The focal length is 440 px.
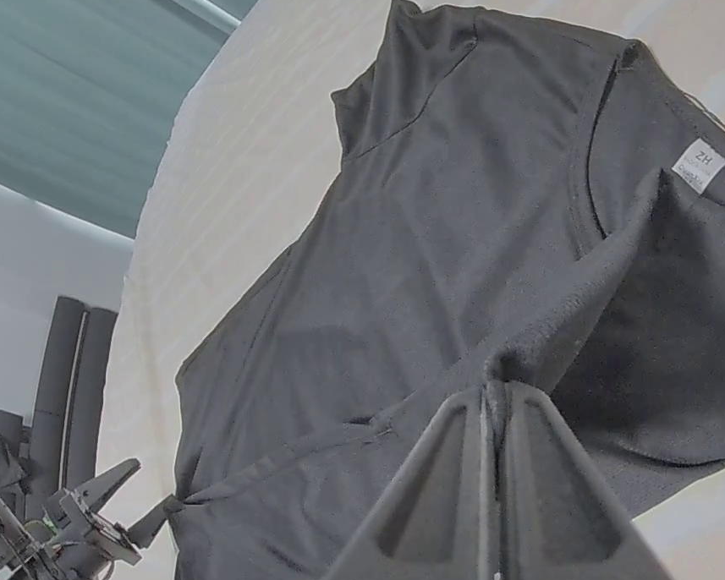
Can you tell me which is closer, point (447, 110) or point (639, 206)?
point (639, 206)

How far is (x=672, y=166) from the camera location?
0.16 metres

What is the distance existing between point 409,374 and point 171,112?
2052mm

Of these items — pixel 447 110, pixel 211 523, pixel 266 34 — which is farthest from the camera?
pixel 266 34

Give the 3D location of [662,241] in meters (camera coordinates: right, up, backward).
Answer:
(0.126, 0.015, -0.158)

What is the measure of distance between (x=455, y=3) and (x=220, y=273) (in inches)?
17.16

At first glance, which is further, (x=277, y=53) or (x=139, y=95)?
(x=139, y=95)

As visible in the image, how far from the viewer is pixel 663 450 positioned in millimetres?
141

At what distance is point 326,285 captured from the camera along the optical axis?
0.36 meters

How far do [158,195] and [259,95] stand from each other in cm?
60.8

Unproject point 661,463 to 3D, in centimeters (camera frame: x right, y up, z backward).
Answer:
(10.5, -7.2, -14.1)

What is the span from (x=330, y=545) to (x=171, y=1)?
182.6 cm

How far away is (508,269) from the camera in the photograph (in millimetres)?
224

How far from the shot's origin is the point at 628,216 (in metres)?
0.17

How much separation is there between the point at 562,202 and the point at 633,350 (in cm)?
8.8

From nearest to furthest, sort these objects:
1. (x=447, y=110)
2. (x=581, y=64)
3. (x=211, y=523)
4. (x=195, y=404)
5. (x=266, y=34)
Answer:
(x=581, y=64), (x=447, y=110), (x=211, y=523), (x=195, y=404), (x=266, y=34)

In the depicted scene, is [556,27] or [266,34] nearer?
[556,27]

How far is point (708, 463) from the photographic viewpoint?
131mm

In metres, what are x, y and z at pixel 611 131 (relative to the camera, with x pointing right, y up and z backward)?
(0.127, 0.078, -0.191)

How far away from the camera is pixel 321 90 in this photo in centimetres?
50.0

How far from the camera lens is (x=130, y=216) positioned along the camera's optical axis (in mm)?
2497

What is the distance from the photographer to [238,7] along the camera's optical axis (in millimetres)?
1467

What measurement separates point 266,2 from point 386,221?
102.4 cm
